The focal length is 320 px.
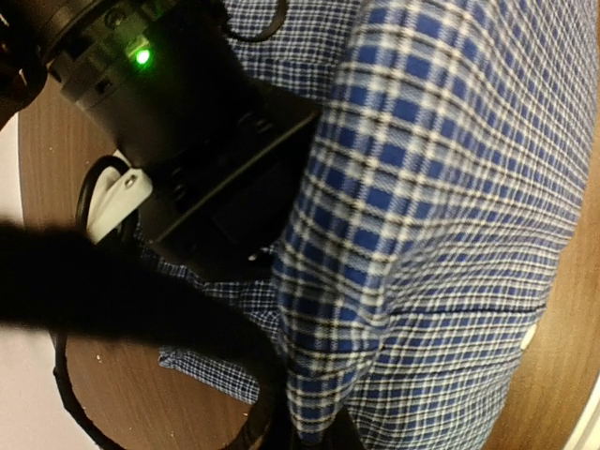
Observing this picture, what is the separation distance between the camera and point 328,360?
0.219 feet

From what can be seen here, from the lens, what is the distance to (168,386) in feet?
0.951

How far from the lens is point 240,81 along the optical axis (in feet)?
0.313

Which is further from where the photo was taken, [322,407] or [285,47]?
[285,47]

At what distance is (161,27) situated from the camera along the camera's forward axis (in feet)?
0.219

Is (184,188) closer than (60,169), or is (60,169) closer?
(184,188)

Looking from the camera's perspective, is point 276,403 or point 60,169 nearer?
point 276,403

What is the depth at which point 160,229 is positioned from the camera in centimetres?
8.7

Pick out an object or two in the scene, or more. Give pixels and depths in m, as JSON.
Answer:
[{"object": "shirt", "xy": [422, 187], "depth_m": 0.060}]

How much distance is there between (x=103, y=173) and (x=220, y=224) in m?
0.057

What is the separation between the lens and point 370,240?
0.062m

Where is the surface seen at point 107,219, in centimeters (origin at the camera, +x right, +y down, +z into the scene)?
(-7.4, -0.5, 10.0)

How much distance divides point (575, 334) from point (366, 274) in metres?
0.199

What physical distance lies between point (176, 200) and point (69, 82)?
5.1cm

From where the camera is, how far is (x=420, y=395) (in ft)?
0.322

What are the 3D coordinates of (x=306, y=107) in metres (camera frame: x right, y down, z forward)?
(-0.001, -0.040, 0.094)

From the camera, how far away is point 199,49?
0.256 feet

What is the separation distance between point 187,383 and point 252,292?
0.154 meters
